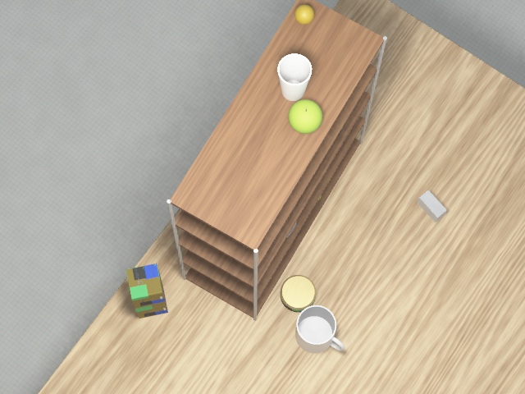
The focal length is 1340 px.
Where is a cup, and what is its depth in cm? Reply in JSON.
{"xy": [294, 75], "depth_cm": 265.0}
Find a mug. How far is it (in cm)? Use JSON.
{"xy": [317, 330], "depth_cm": 316.5}
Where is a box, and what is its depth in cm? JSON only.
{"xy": [147, 290], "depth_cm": 297.9}
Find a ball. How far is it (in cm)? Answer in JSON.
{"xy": [304, 14], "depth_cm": 267.2}
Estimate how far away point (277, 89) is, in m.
2.67
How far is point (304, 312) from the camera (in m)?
3.09
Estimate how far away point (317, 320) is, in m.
3.17
